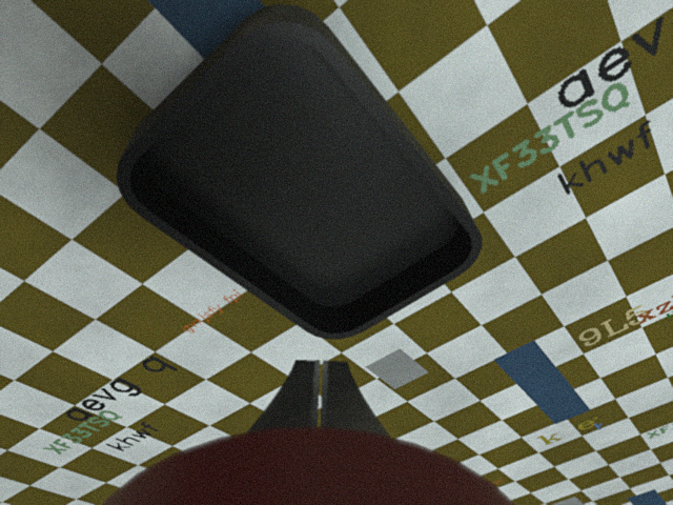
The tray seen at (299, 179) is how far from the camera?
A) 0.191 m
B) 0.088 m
A) 0.191 m
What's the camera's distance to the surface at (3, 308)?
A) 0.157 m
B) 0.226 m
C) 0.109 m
B) 0.226 m
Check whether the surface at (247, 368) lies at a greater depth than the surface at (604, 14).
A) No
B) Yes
B) Yes
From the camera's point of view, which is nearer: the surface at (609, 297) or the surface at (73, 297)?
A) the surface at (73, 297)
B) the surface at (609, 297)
A) the surface at (73, 297)
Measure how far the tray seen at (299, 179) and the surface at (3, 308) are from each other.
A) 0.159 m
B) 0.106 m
A) 0.159 m
